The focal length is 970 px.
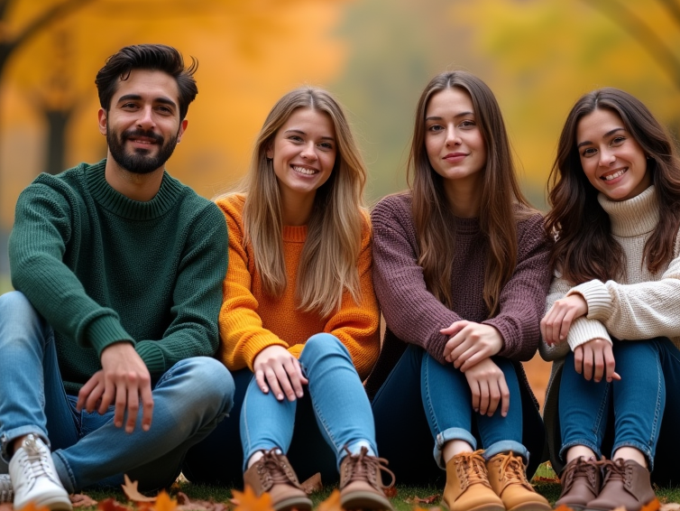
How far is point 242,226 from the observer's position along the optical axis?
395 cm

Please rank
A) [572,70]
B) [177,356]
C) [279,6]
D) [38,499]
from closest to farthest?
[38,499] → [177,356] → [279,6] → [572,70]

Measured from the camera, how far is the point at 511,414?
3.42 metres

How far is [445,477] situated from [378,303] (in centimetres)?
74

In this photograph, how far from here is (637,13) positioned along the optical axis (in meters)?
16.0

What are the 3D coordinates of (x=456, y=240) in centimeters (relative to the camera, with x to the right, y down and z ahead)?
(48, -6, 393)

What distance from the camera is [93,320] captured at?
3137 mm

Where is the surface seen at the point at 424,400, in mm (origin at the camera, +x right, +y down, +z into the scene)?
(301, 516, 3461)

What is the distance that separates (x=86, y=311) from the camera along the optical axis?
3.14 meters

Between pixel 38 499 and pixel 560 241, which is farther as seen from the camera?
pixel 560 241

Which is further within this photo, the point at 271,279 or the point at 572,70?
the point at 572,70

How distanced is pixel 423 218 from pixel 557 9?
52.2 feet

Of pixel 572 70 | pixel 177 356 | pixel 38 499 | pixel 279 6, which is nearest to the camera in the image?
pixel 38 499

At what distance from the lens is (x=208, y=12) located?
14081 millimetres

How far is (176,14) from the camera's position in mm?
13813

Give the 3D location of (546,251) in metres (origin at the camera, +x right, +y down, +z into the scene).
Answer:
(0.84, -0.02, 3.91)

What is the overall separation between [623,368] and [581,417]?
23 cm

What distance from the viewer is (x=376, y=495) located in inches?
115

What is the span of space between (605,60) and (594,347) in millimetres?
14815

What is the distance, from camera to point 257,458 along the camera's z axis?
3159 mm

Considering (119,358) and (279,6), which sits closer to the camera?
(119,358)

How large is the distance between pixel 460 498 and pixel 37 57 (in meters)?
12.8

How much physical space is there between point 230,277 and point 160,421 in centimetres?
77
